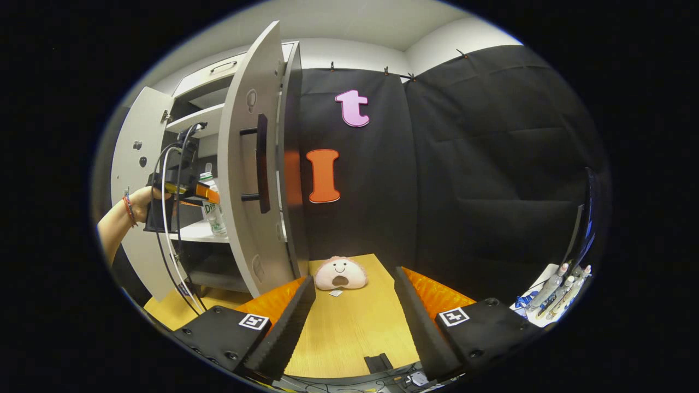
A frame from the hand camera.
Q1. Is the pink plush toy at <339, 274> farther from the camera than the point at <285, 260>, or is it the other way around?
A1. pink plush toy at <339, 274>

Q2. Say the depth of the point at <432, 191>. Measure in centimetres. Roughly is fine. Number only.
A2. 89

Q3. Which is the closer of the two, the point at <354, 202> or the point at <316, 314>?
A3. point at <316, 314>

Q4. Distance of the point at <487, 201> from the lens, in centimetres? Roughly is fine. Number only.
A4. 61

